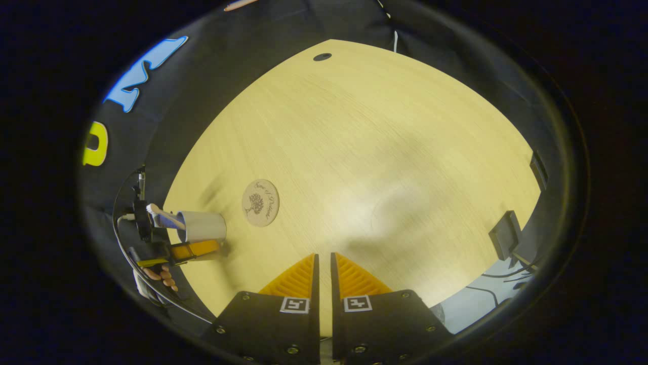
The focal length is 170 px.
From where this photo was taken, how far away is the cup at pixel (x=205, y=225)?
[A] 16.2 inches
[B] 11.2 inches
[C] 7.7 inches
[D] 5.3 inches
B

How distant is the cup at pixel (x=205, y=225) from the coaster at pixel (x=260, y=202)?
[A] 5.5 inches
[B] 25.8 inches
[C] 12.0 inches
A

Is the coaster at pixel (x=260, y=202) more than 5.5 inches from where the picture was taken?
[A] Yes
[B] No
A

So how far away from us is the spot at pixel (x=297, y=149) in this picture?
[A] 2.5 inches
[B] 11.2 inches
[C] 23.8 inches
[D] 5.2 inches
B

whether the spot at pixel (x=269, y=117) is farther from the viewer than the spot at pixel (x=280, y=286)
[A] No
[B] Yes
B

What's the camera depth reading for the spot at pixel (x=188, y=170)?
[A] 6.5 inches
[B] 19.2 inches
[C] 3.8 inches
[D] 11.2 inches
B

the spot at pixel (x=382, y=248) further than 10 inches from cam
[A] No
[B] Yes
A

